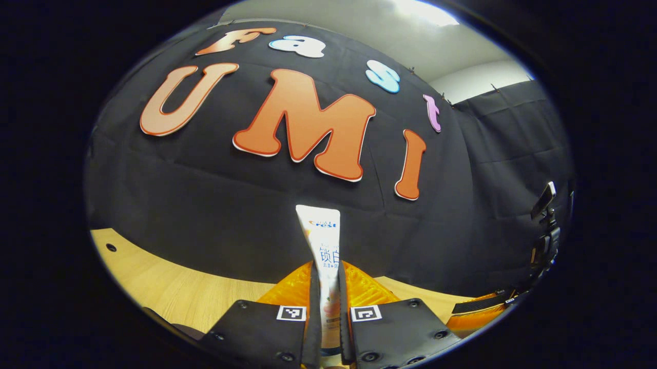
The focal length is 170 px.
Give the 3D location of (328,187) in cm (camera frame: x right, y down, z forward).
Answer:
(0.2, -0.4, 46.4)

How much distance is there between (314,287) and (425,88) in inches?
46.38

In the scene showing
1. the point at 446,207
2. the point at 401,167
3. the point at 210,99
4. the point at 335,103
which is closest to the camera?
the point at 210,99

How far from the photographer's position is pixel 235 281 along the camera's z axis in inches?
13.89

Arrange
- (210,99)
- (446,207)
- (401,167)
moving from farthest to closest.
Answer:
(446,207)
(401,167)
(210,99)

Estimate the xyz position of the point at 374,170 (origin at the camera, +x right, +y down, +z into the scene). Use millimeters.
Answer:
(158, -68, 537)

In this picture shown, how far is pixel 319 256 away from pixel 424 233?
0.786 meters

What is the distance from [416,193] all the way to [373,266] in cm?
39.6

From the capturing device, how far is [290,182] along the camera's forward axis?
0.418 meters

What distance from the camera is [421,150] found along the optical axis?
657mm

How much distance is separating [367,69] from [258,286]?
0.992m

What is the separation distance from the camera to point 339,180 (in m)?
0.479

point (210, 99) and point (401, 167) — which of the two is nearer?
point (210, 99)

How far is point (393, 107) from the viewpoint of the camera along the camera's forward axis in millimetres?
574

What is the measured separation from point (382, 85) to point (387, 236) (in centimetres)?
71.2

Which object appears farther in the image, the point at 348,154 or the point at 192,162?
the point at 348,154

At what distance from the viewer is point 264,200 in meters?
0.394

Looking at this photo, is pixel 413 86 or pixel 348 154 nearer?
pixel 348 154

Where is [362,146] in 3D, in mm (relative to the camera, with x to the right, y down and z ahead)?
(112, -156, 510)

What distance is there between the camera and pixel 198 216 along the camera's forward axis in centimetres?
31.6

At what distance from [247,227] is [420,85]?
1172 mm

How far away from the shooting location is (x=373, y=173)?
0.535 metres

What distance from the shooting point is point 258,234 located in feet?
1.278
